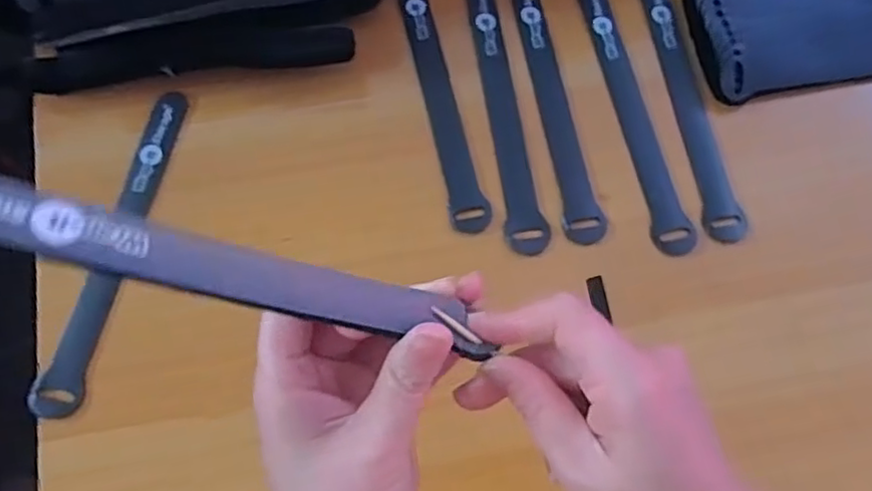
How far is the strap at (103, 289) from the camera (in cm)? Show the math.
Edge pixels: (185, 96), (46, 420)
Real size ≈ 20.4 cm
Size in pixels = √((185 - 46)² + (420 - 96)²) = 353 px
Focal length ≈ 670 px
Distance = focal length × real size / size in pixels = 670 × 20.4 / 353 = 38.7 cm
